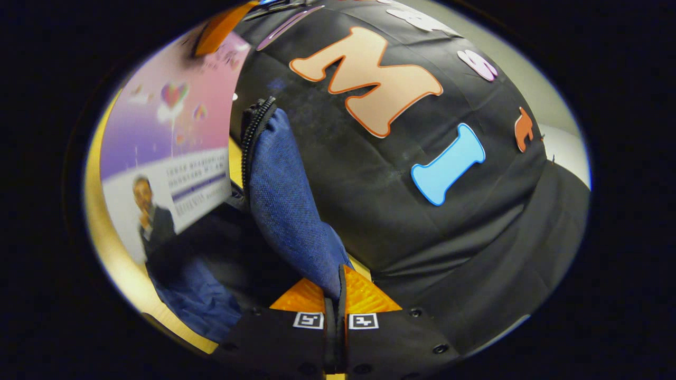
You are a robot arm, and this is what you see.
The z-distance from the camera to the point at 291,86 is 40.1 centimetres.
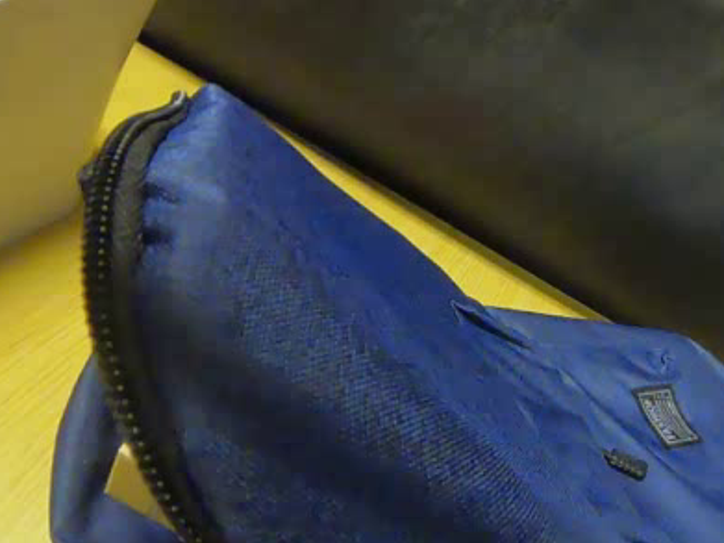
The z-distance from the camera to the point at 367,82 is 50.8 centimetres.
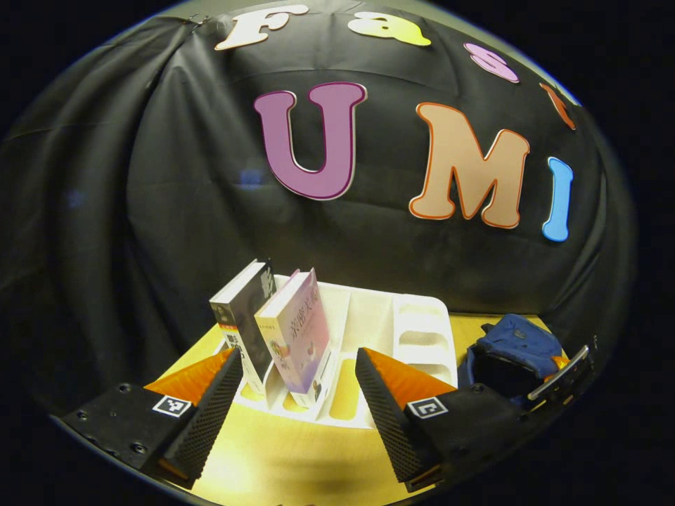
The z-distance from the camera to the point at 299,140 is 43.9 centimetres.
